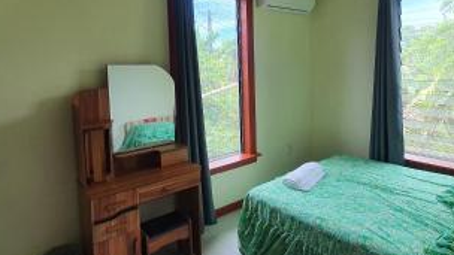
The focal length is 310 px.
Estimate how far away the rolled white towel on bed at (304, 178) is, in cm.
249.4
